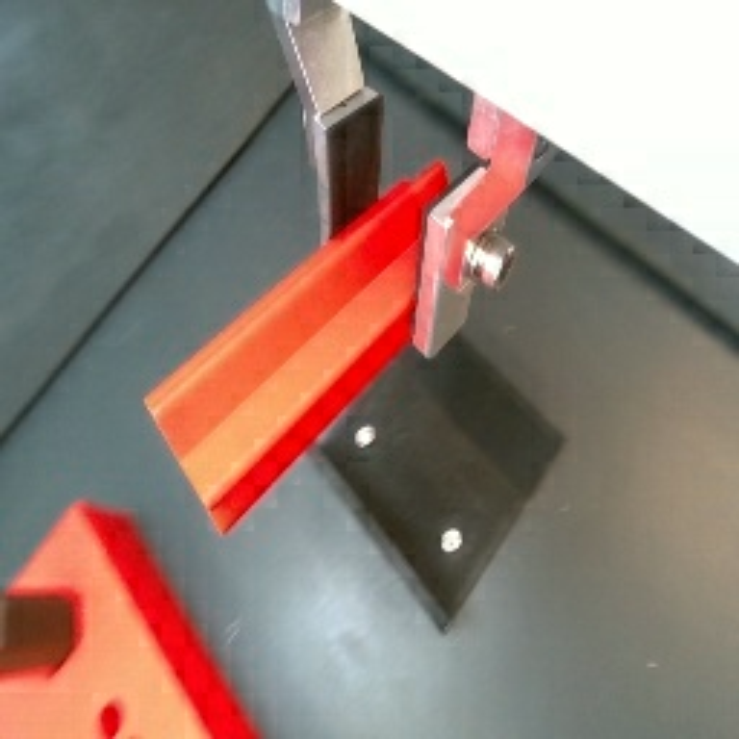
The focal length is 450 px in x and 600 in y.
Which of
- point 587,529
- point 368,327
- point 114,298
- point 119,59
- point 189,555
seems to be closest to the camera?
point 368,327

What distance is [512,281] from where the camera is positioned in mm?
327

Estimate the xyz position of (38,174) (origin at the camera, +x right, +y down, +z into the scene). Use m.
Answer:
(-0.251, -0.116, 0.349)

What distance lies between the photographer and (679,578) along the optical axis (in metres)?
0.259

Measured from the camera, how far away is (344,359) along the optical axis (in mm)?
126

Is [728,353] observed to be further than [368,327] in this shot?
Yes

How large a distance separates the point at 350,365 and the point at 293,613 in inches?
8.35

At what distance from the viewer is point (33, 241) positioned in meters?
0.356

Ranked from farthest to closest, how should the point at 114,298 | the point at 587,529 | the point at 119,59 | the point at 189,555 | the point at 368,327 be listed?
the point at 114,298, the point at 119,59, the point at 189,555, the point at 587,529, the point at 368,327

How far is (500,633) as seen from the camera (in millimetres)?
270

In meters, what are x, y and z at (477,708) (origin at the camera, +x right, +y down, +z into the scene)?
(0.068, 0.147, 0.262)

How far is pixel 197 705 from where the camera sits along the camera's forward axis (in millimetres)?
251

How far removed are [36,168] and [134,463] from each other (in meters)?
0.188

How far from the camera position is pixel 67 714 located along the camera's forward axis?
257mm

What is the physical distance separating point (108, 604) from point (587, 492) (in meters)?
0.298

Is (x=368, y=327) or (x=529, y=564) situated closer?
(x=368, y=327)

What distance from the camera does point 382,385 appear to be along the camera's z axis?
1.043ft

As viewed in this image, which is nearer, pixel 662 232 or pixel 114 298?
pixel 662 232

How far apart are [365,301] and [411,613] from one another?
197 mm

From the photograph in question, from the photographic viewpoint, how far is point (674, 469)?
0.275 meters

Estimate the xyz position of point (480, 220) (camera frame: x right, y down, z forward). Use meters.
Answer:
(0.032, -0.030, 0.119)

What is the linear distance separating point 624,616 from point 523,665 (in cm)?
6.2

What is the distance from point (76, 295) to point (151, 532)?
16.6cm
